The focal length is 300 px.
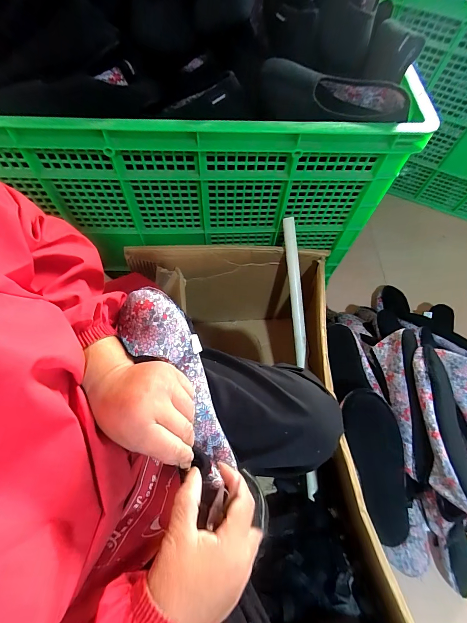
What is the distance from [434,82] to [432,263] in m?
0.538

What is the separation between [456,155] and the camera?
3.085 feet

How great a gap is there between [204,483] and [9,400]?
0.200 metres

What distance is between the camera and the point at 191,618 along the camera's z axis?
21.5cm

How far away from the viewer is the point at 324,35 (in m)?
0.527

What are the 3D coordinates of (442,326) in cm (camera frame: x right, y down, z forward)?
(56.8, 3.9, 81.4)

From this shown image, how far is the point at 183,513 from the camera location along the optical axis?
0.254 m

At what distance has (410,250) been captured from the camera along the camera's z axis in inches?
42.13

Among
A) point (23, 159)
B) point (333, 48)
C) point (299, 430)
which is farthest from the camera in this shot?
point (333, 48)

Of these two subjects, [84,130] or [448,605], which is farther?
[448,605]

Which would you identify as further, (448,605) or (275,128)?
(448,605)

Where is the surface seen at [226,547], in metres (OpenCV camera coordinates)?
(-0.005, 0.188, 0.239)

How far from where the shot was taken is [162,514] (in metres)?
0.357

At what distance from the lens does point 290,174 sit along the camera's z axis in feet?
1.753

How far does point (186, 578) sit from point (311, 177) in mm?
572

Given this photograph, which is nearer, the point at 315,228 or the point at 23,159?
the point at 23,159

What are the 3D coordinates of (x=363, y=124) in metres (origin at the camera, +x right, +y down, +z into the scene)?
(0.197, -0.283, 0.453)

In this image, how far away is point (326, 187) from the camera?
1.857ft

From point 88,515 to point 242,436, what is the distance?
17.1 cm

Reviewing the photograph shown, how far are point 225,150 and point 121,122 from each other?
0.159 metres

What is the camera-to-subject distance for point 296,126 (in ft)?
1.483

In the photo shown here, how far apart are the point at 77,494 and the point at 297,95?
588mm

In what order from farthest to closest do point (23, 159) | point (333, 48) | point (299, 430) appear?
point (333, 48) → point (23, 159) → point (299, 430)
